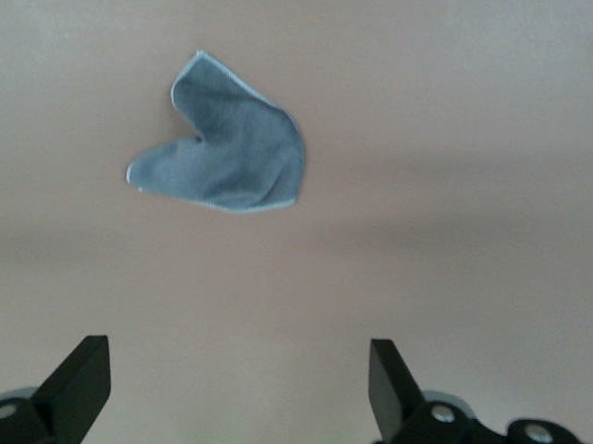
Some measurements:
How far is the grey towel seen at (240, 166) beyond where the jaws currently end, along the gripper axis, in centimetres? 37.8
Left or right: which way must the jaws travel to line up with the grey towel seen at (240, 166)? left
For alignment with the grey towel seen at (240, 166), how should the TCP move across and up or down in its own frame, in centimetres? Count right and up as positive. -2.4, 4.0
